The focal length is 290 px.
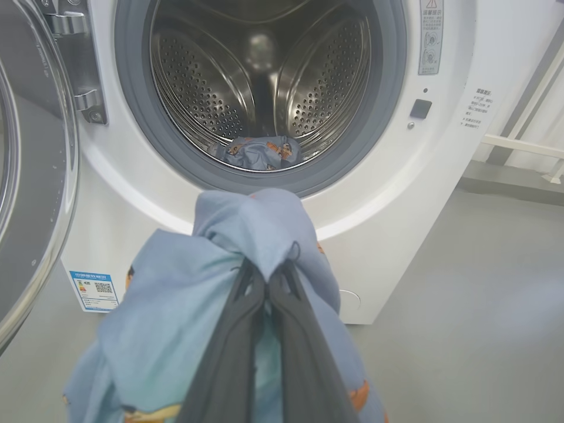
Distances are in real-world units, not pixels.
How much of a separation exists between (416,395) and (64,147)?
64.8 centimetres

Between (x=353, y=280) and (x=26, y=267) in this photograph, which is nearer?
(x=26, y=267)

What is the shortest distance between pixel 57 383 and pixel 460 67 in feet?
2.46

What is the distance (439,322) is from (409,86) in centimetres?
56.3

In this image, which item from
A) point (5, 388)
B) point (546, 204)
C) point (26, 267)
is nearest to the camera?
point (26, 267)

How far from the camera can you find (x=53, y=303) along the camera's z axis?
0.55 metres

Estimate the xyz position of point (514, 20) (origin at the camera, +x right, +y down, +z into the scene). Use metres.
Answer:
(0.247, -0.203, 0.289)

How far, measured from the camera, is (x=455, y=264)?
2.805 feet

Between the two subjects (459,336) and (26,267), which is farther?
(459,336)

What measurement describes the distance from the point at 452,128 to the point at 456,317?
529mm

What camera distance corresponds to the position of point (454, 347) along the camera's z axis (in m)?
0.62

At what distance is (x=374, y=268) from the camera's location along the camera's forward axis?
1.659 feet

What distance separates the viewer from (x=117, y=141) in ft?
1.16

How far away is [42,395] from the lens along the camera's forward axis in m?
0.44

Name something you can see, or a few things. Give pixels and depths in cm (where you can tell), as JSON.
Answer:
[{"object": "steel drum", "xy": [193, 77]}, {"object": "washing machine door", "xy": [41, 193], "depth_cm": 20.4}, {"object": "held garment", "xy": [229, 246]}]

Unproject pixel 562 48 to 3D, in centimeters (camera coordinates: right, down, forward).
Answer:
(115.9, -67.3, 111.5)

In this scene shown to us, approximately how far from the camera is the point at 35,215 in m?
0.20

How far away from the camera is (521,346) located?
652 millimetres
